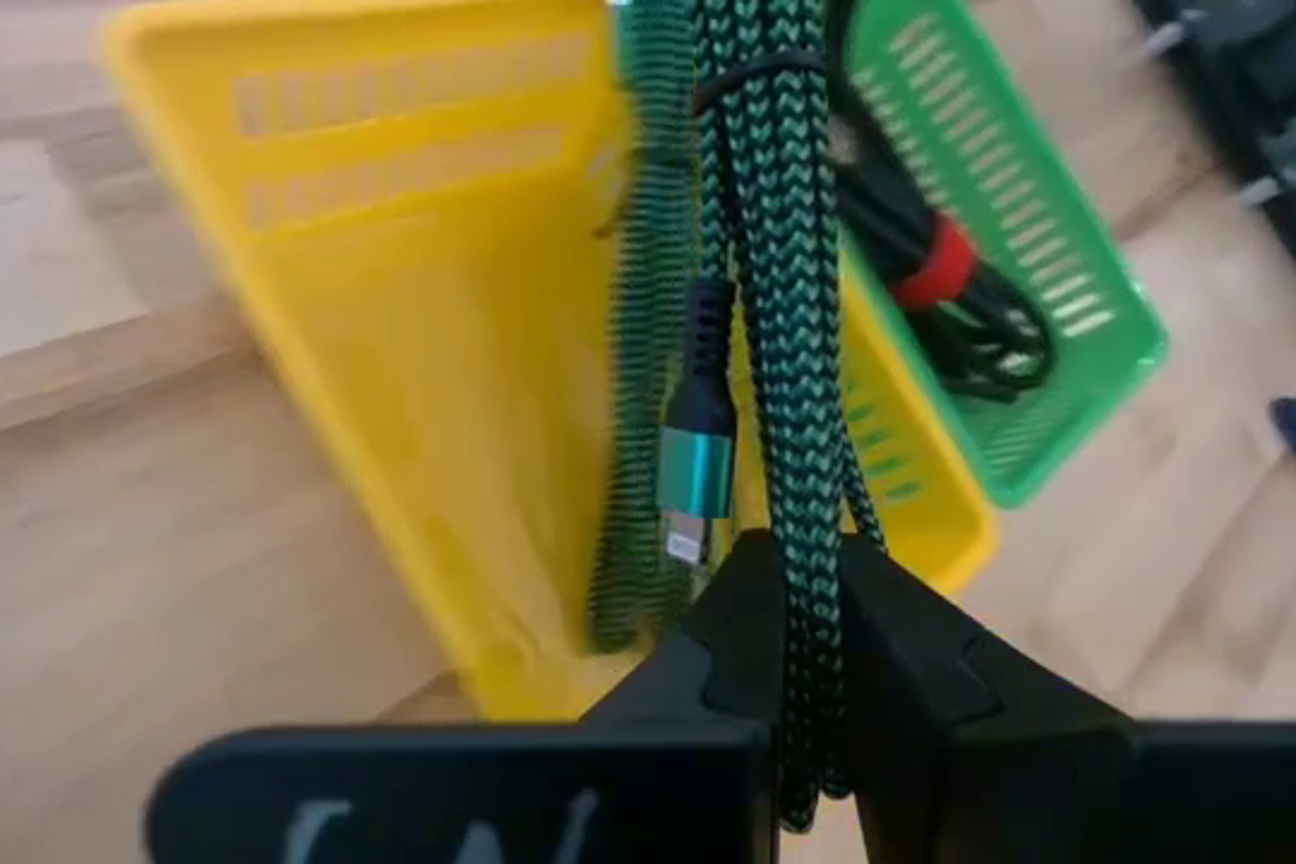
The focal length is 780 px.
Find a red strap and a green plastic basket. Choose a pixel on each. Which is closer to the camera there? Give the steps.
Red strap: pixel (937, 284), depth ≈ 22.3 cm
Green plastic basket: pixel (927, 68), depth ≈ 25.3 cm
Compare the depths: 22.3 < 25.3
Answer: red strap
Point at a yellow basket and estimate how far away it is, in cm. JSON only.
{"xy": [387, 135], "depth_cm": 16.2}
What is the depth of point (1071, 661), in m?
0.260
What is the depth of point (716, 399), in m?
0.096
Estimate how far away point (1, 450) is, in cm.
13.5
